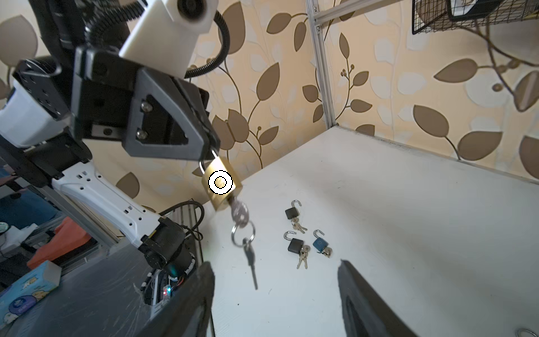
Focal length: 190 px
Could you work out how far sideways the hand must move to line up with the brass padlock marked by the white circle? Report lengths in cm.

Best guess: 3.4 cm to the left.

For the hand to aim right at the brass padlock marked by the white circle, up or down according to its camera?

Direction: up.

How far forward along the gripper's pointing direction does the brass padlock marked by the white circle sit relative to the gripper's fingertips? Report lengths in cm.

The brass padlock marked by the white circle: 4.1 cm.

